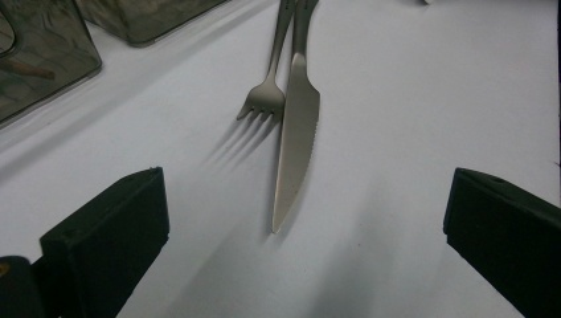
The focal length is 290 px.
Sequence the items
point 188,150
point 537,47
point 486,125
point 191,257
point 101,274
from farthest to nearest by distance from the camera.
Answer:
1. point 537,47
2. point 486,125
3. point 188,150
4. point 191,257
5. point 101,274

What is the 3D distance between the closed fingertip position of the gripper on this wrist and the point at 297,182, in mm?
25

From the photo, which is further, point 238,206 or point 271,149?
point 271,149

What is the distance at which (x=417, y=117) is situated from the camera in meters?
0.184

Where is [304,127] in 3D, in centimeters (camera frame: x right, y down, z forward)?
(1.4, -1.8, 16.1)

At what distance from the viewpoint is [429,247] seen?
0.435 feet

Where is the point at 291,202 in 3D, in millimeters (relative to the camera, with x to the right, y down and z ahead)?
(5, 19, 131)

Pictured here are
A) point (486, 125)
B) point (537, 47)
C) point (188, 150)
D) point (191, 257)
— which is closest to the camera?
point (191, 257)

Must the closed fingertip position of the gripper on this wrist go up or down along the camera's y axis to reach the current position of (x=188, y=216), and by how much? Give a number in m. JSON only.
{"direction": "down", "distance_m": 0.018}

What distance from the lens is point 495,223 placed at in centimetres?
6.7

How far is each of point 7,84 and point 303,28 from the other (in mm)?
185

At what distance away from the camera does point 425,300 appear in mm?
119

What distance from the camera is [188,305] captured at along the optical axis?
0.108 meters

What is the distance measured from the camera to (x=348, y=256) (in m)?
0.126

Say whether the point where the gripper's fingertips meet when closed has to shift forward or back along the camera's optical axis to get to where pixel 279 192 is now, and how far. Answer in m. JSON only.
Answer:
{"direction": "forward", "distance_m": 0.019}

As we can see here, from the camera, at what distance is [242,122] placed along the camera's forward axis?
0.542ft

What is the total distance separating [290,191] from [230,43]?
0.433ft

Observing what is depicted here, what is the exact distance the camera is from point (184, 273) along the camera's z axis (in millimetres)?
115

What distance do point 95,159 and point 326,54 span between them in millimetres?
164

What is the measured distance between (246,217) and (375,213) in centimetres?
6.2

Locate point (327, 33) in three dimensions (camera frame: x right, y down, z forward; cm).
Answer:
(3.8, -10.1, 23.1)

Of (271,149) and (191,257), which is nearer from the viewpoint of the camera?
(191,257)

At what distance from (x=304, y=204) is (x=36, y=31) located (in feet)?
0.509

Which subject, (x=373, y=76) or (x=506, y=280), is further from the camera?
(x=373, y=76)

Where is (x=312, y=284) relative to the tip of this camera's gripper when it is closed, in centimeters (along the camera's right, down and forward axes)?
(0.4, 4.4, 0.4)

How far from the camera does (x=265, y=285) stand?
0.378 feet

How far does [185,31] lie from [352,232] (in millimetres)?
184
